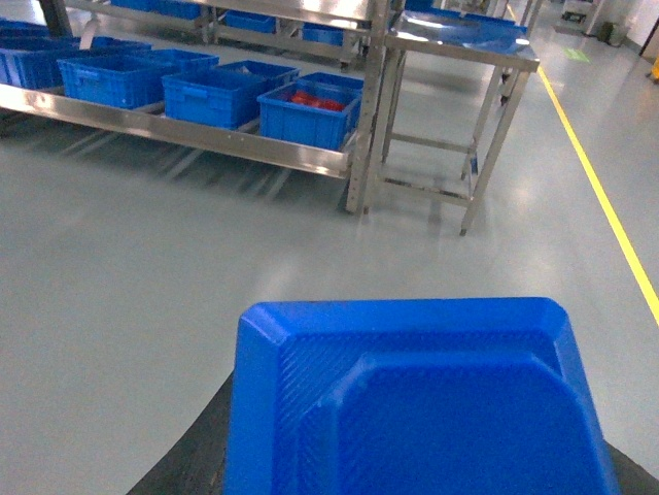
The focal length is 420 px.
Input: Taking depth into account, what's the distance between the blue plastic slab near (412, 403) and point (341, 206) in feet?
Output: approx 6.5 feet
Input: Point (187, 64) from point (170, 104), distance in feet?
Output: Straight line: 1.8 feet.
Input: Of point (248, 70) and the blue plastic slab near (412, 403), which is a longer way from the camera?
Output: It would be point (248, 70).
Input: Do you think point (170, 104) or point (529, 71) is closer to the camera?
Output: That would be point (529, 71).
